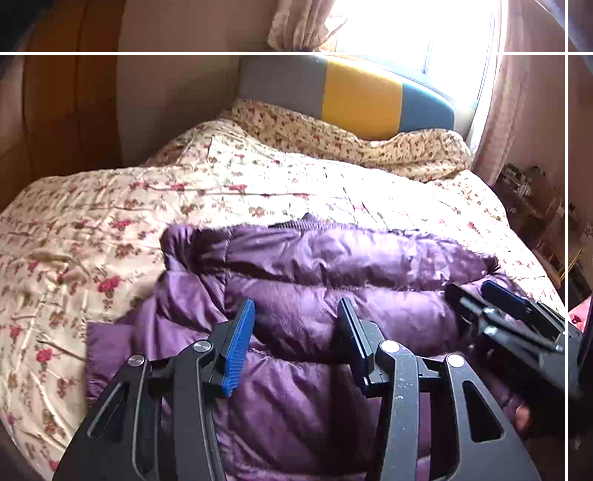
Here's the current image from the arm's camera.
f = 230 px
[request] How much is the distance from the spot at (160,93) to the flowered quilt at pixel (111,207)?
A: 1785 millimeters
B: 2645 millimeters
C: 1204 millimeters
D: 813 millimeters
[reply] C
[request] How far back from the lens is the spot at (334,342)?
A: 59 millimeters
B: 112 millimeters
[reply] B
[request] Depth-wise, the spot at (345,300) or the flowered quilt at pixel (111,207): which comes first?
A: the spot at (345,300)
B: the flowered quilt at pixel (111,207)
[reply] A
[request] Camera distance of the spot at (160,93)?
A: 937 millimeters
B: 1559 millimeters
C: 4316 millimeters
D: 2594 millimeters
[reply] A
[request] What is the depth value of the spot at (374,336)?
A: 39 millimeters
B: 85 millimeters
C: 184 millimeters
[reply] B
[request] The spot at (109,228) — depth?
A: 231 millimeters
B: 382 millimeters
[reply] A
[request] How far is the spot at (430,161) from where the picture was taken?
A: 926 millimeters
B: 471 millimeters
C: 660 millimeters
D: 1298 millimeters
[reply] A
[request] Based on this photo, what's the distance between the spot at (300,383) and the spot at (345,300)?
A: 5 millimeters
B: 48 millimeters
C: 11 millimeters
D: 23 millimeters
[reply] B
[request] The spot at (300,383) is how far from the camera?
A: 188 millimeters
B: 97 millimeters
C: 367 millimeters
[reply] B
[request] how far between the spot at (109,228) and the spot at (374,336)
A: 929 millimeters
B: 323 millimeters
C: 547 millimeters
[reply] B
